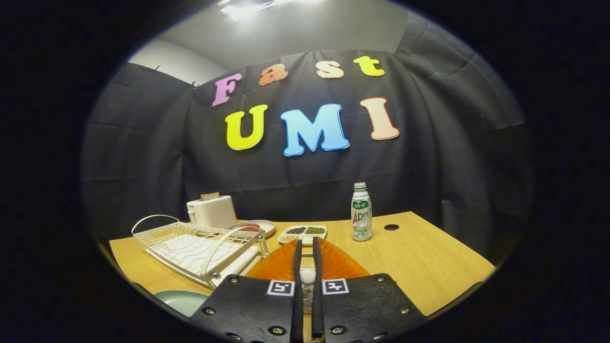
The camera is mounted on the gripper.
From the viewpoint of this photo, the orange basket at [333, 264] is 8.8 centimetres away.
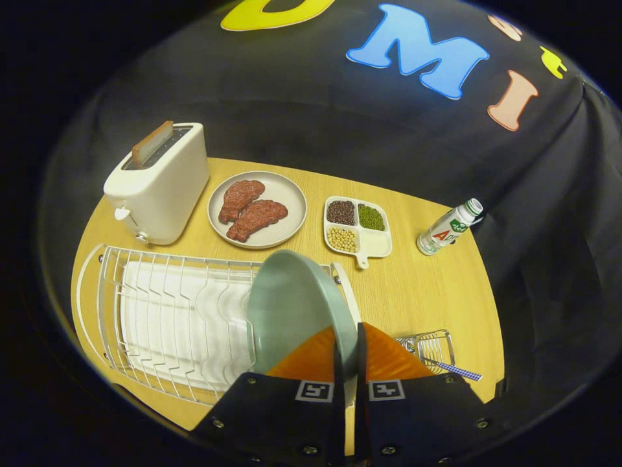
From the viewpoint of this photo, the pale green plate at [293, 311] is 20.9 centimetres away.
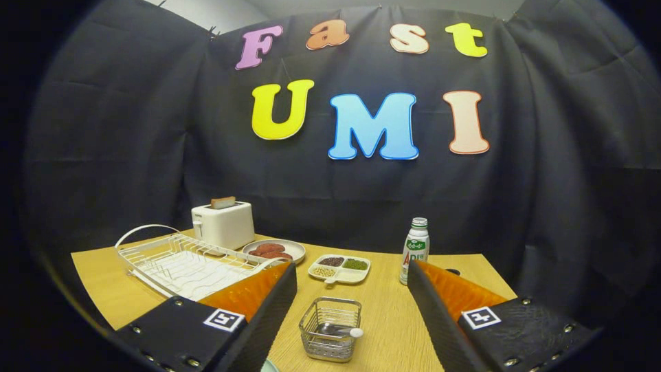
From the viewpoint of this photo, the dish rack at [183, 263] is 50.5 centimetres away.
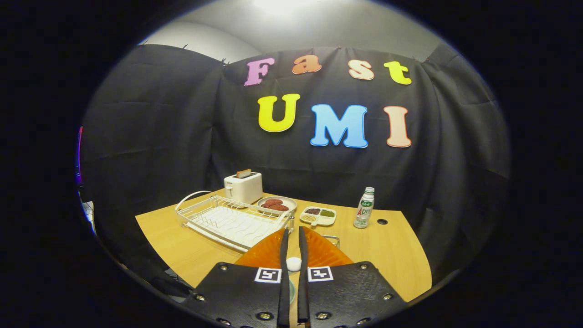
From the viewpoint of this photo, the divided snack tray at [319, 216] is 63.3 centimetres away.
